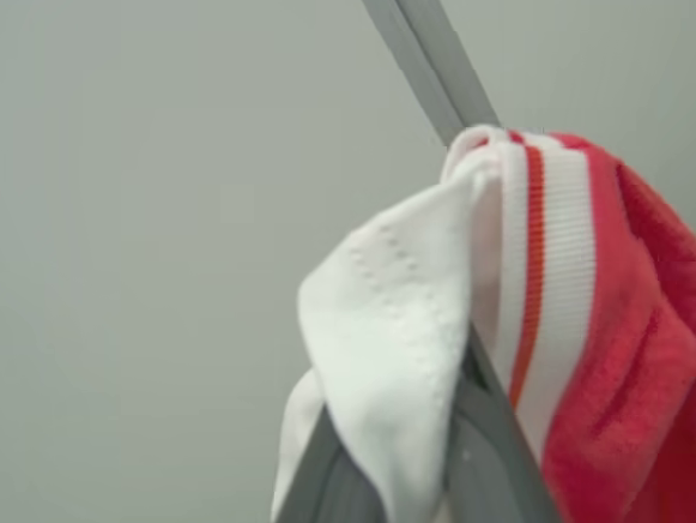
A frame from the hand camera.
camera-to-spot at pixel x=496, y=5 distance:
57.0 centimeters
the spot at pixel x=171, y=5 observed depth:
48.7 centimeters
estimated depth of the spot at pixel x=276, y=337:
58.1 centimeters
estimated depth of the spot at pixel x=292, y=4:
51.3 centimeters
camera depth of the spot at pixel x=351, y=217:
57.2 centimeters
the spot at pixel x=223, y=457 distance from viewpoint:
59.3 centimeters
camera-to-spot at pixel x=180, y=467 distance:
58.3 centimeters
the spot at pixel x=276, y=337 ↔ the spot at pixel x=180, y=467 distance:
15.1 centimeters
